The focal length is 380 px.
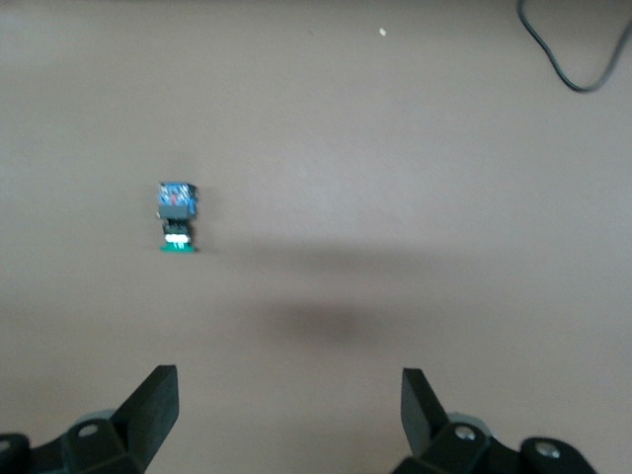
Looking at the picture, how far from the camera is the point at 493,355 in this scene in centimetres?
44.7

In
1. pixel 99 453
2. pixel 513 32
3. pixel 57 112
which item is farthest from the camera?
pixel 57 112

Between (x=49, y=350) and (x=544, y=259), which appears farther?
(x=49, y=350)

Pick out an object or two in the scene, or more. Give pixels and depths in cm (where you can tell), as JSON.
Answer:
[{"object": "button", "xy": [179, 220], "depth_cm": 43.2}, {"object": "cable", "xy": [549, 53]}]

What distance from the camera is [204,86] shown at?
17.44 inches

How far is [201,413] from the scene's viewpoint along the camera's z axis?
0.473 metres

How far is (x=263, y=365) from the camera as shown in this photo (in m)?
0.464

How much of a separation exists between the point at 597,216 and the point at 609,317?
11.7 centimetres

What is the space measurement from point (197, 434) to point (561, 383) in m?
0.444

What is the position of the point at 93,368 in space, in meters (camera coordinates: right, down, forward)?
(-0.284, 0.164, 0.477)

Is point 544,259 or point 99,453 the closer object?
point 99,453

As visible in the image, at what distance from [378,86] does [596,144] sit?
25.2 centimetres

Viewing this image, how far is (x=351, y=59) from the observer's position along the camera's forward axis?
0.431m

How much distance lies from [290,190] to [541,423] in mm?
405

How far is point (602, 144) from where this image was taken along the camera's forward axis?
1.385ft

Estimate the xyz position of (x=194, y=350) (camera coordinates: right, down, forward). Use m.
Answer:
(-0.153, 0.137, 0.468)

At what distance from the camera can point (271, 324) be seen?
45.9 cm

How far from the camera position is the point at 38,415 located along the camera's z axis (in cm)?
48.6
